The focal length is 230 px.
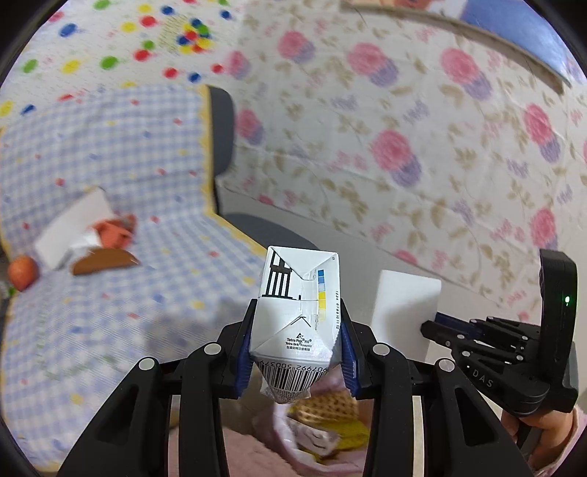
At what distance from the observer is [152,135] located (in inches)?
15.10

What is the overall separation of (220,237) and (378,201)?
0.42m

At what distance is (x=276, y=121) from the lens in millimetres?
643

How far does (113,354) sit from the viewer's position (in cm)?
17.6

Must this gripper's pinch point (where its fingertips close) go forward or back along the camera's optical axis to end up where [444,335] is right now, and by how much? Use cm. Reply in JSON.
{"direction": "forward", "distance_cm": 3.0}

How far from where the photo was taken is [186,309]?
0.27 metres

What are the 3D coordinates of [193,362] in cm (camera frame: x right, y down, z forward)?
(-3.5, 3.9, 6.5)

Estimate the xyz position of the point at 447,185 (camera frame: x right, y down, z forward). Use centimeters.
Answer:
(38.1, -16.3, 46.1)

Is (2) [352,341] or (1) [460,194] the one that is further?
(1) [460,194]

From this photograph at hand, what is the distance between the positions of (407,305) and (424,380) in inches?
6.24

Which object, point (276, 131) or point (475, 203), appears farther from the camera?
point (276, 131)

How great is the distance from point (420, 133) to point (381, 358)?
57.3 cm

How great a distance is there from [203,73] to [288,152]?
0.44m

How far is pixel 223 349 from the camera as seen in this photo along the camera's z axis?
7.5cm

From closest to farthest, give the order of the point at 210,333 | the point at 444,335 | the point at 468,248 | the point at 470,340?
1. the point at 470,340
2. the point at 444,335
3. the point at 210,333
4. the point at 468,248

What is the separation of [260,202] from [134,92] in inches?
22.61

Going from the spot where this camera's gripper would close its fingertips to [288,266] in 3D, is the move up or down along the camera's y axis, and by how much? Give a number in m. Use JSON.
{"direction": "up", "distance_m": 0.027}

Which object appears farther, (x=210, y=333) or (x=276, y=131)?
(x=276, y=131)

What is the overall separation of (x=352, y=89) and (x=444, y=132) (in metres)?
0.27

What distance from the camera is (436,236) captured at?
52.3 cm

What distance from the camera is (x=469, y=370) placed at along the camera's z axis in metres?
0.11

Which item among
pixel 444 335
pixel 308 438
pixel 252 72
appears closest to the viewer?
pixel 444 335

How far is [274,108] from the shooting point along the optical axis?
62.5cm

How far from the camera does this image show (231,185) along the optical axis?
0.85m

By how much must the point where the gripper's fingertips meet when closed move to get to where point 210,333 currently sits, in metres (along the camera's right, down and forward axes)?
(-0.105, 0.068, 0.121)

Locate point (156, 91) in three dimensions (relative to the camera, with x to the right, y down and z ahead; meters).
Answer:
(-0.326, -0.372, 0.358)

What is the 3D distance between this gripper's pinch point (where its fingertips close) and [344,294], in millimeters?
663
